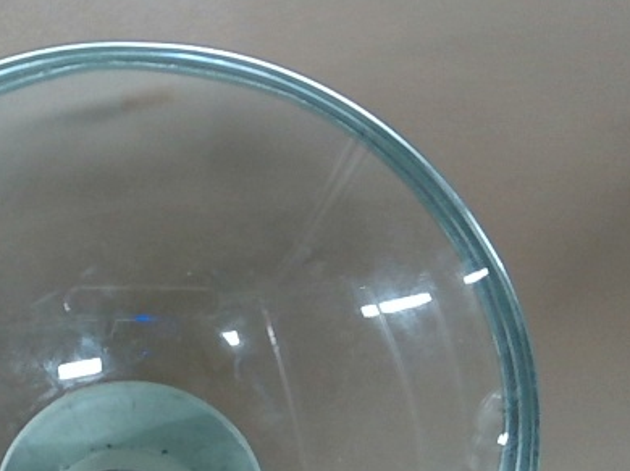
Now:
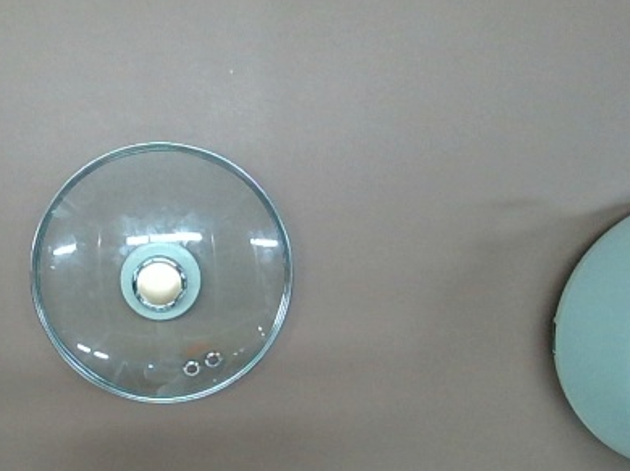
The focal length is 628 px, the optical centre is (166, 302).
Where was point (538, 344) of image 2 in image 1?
out of view
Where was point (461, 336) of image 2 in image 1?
[578, 338]
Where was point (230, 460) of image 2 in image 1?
out of view
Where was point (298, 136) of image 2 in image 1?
[296, 37]
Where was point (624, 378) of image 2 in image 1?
out of view
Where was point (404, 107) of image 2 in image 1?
out of view
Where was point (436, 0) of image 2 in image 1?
out of view
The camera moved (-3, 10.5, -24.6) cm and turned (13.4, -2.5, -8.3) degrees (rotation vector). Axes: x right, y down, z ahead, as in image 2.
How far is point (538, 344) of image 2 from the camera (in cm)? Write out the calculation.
In image 1: out of view, so can't triangulate
Estimated depth ≈ 57.3 cm
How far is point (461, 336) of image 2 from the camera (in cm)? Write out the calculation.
In image 1: (578, 338)
Lens distortion: small
Without the rotation = (578, 338) rotated by (-13.4, 2.5, 8.3) degrees = (621, 561)
Disparity in y = 561 - 336 = 225 px
Pixels from centre = 561 - 302 = 259 px
Depth = (focal length * move down - pixels from centre * move ahead) / disparity = (628 * 10.5 - 259 * (-24.6)) / 225 = (6594 - (-6371.4)) / 225 = 12965.4 / 225 = 57.6 cm
